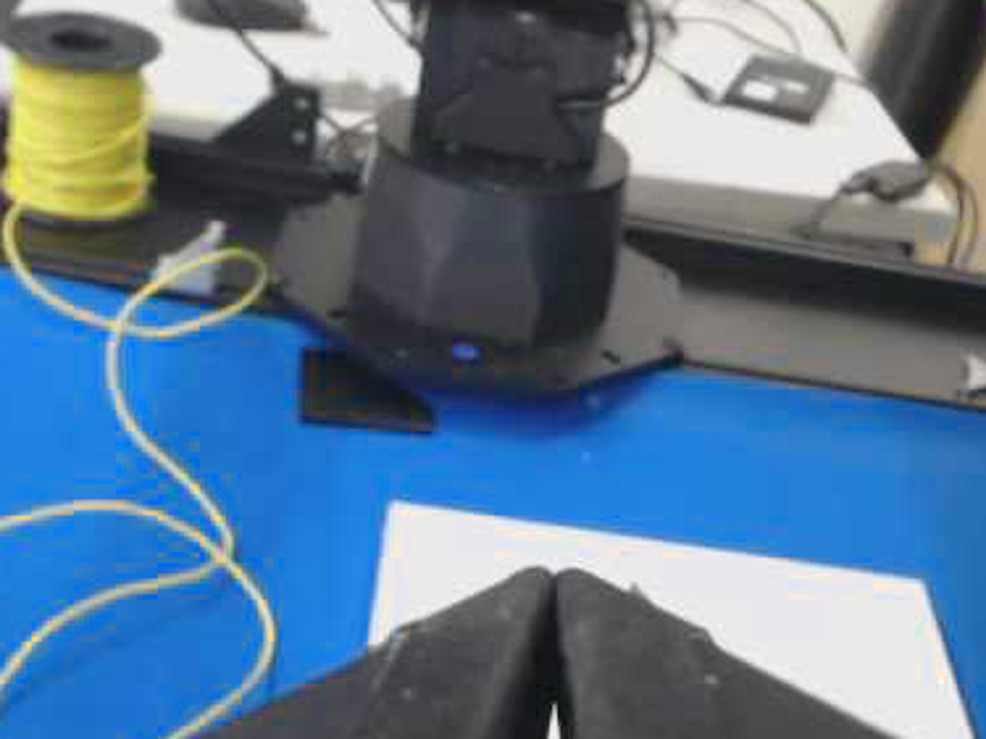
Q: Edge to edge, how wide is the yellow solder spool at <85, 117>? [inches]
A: 2.5
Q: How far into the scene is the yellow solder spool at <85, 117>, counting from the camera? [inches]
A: 31.0
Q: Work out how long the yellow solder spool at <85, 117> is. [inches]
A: 3.9
